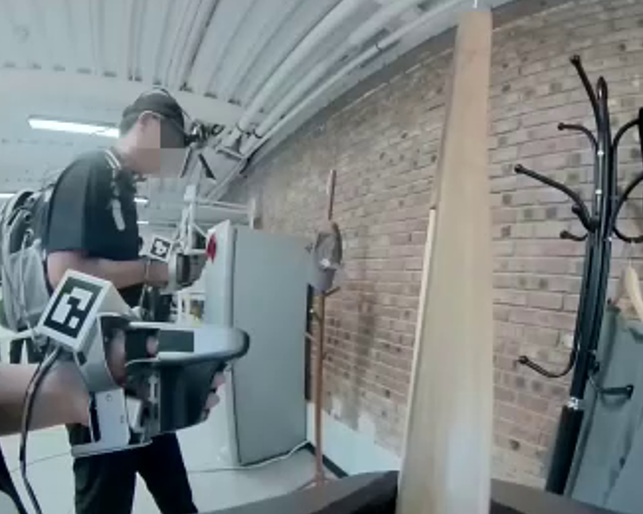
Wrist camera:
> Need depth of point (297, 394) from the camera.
~78.1 in
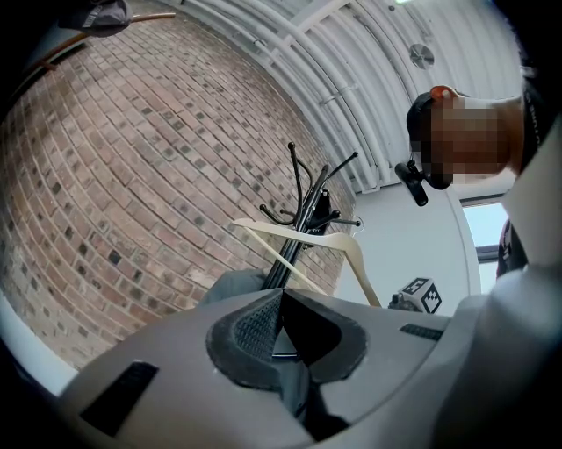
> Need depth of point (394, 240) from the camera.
~40.1 in
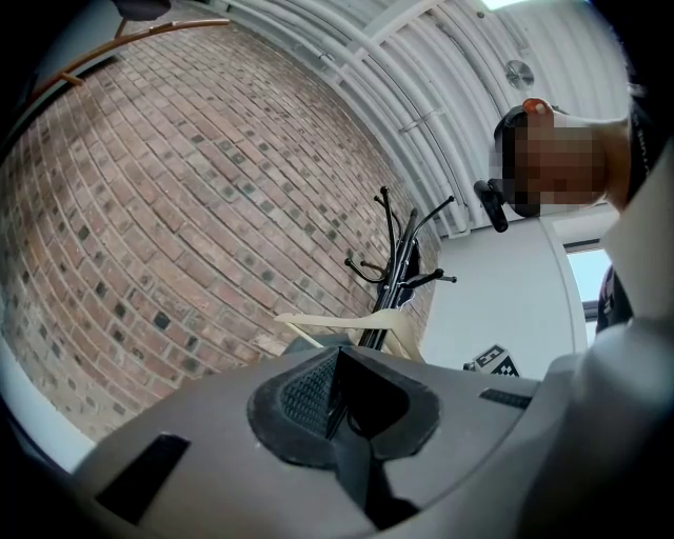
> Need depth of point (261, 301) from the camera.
~18.1 in
